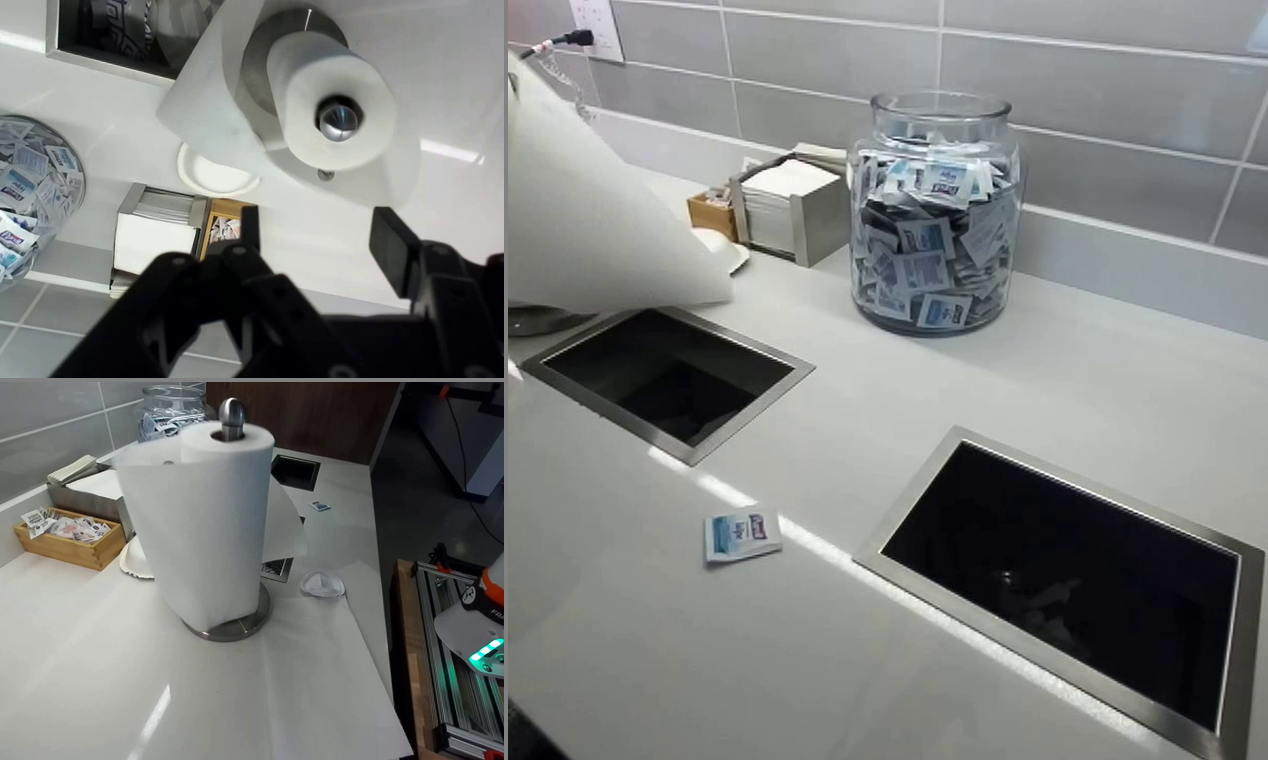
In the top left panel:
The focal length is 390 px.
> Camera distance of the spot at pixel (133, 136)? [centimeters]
Depth: 66.4 centimeters.
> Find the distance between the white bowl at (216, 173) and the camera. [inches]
Depth: 26.1 inches.
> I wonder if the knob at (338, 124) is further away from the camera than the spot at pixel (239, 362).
No
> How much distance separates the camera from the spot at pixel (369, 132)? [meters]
Maybe 0.350 meters.
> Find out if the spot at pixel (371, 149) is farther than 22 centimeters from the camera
Yes
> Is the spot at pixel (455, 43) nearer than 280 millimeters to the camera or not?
No
